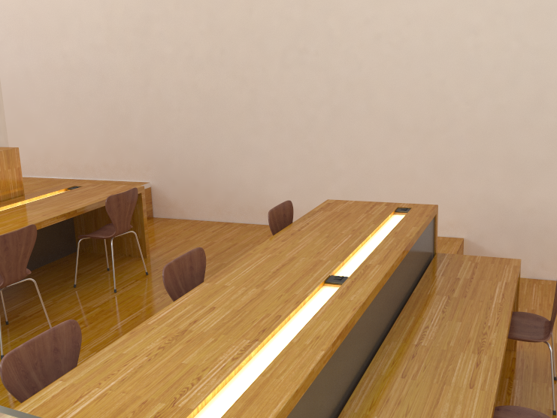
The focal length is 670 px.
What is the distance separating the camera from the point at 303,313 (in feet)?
8.84

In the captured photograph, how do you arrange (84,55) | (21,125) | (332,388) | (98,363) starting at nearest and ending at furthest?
(98,363)
(332,388)
(84,55)
(21,125)

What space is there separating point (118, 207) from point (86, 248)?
48.0 inches

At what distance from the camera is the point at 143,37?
6556mm

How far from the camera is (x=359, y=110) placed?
5.90 metres

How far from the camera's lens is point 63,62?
275 inches

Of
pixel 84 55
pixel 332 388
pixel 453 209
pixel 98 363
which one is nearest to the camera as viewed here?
pixel 98 363

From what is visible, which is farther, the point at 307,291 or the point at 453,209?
the point at 453,209

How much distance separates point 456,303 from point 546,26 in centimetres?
277

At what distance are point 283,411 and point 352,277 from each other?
1.18 m

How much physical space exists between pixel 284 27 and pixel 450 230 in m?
2.32

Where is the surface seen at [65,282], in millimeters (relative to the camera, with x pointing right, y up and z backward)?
(-1611, -553, -4990)

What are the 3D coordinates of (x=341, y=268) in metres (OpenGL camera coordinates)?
(0.31, -0.29, -3.23)

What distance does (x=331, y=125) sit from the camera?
602 cm

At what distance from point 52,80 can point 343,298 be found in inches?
212

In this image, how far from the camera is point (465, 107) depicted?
5556 millimetres

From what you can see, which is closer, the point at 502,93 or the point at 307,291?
the point at 307,291

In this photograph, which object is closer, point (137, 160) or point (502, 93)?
point (502, 93)

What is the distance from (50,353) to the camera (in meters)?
2.32

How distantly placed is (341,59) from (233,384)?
4233 mm

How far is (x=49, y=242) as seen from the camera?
5471mm

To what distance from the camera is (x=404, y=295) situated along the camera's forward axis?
3561 mm

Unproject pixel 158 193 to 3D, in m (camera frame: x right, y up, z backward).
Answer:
(-1.25, 0.16, -6.89)
